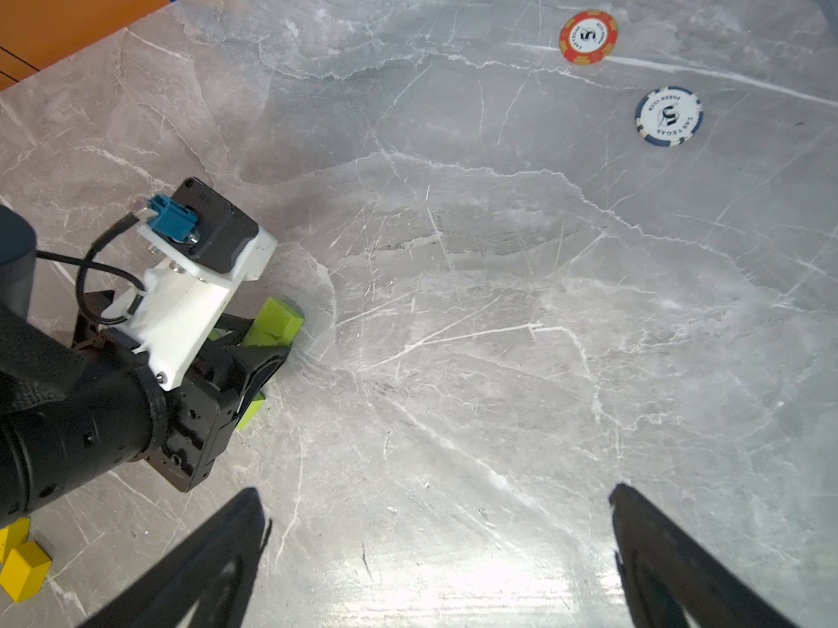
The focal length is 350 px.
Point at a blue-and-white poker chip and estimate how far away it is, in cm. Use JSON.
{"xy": [670, 110], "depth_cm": 24.1}
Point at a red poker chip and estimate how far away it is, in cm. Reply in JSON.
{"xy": [590, 31], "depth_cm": 26.4}
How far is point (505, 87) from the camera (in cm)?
27.7
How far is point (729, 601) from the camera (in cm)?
5.9
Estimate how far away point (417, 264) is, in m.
0.27
